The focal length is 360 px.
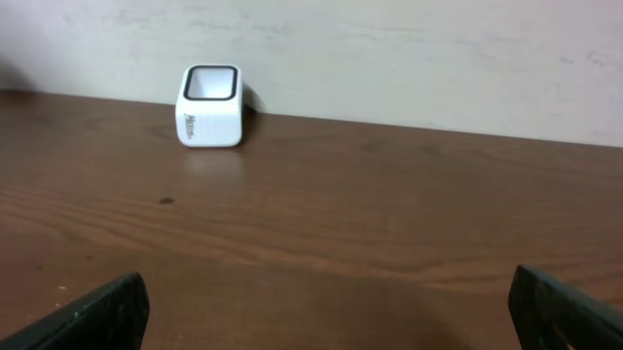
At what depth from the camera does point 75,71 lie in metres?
0.63

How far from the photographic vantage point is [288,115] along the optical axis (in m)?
0.61

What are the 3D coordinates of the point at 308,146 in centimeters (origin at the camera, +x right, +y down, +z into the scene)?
(-0.4, -4.1, 52.0)

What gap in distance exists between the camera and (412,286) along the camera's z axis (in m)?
0.31

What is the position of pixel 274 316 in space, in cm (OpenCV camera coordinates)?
(-2.9, 10.9, 28.0)

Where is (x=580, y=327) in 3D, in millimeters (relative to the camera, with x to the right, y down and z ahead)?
(54, 30, 70)

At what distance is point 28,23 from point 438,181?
69.3 centimetres

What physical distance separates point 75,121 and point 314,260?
0.47 m

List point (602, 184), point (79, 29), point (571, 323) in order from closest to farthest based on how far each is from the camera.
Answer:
point (571, 323), point (602, 184), point (79, 29)

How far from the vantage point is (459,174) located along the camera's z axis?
18.32 inches

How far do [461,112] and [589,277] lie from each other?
0.31 m

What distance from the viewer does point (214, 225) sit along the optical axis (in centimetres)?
37.0

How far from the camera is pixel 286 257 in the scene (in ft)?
1.09

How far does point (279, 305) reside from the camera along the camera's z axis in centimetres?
28.8

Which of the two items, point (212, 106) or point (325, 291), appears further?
point (212, 106)

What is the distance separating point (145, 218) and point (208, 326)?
156 mm

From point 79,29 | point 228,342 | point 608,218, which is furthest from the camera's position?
point 79,29

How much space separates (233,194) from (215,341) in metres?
0.18

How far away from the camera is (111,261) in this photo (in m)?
0.33

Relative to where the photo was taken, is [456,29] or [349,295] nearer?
[349,295]

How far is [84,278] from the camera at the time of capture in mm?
307

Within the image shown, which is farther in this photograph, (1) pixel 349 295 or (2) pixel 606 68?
(2) pixel 606 68

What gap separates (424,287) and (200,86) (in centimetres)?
39.0
